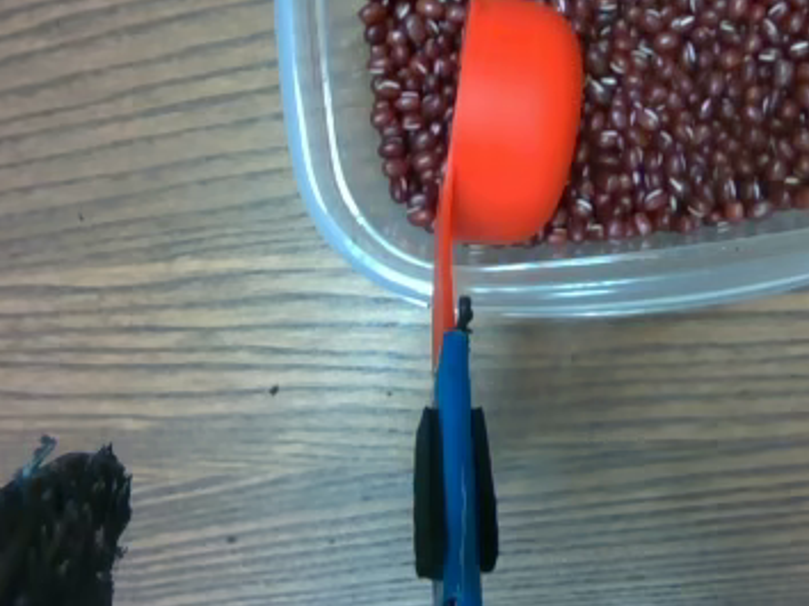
Input: how far should the hand go to the side and up or down to be in front of the red-orange scoop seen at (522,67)
Tell me briefly.
Output: 6 mm right and 34 mm up.
Input: gripper pushed 160 mm where it points... still short of the red-orange scoop? Write 1 for yes and 0 for no.
Output: 0
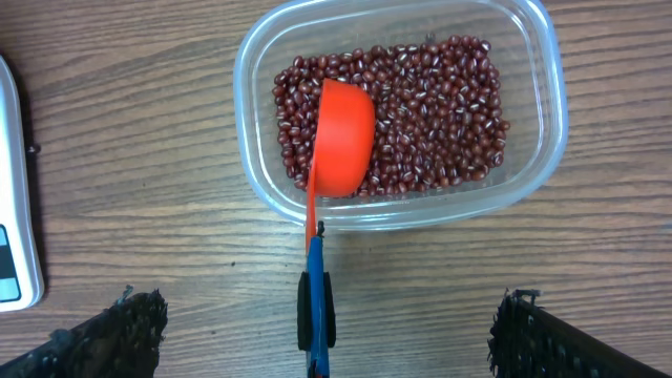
Input: how far should the hand go to the side and up or down to be in front of the red-orange scoop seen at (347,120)
Tell me briefly.
Output: 6 mm right and 33 mm up.
Input: gripper pushed 200 mm where it points... still short of the red-orange scoop? Write 1 for yes and 0 for no.
Output: 0
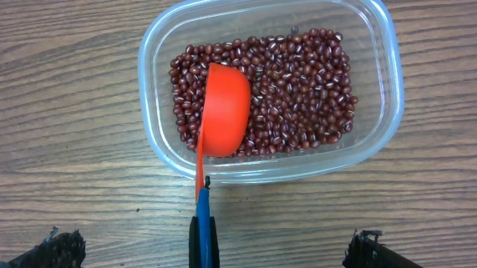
Input: how far should the hand go to the side and up or down to be in front of the scoop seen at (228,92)
Tell me briefly.
Output: 6 mm right and 34 mm up.
Input: gripper pushed 40 mm where it points... still short of the scoop? Write 1 for yes and 0 for no.
Output: 1
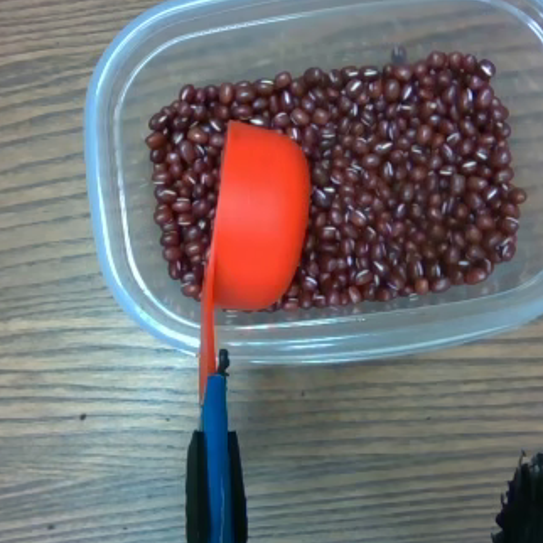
Input: how far should the hand go to the side and up or down to be in front of the scoop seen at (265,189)
Tell me briefly.
Output: 6 mm right and 30 mm up.
Input: gripper pushed 40 mm where it points... still short of the scoop? Write 1 for yes and 0 for no.
Output: 1
